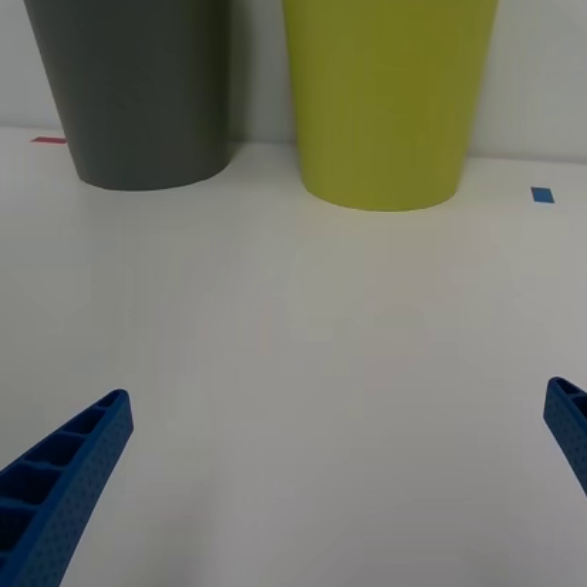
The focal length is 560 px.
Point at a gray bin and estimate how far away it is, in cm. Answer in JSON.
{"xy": [141, 53], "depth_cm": 47.0}
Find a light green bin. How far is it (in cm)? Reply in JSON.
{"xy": [385, 60], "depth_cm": 43.0}
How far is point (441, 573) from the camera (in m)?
0.21
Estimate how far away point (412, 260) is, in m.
0.42
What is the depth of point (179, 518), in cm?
22.7
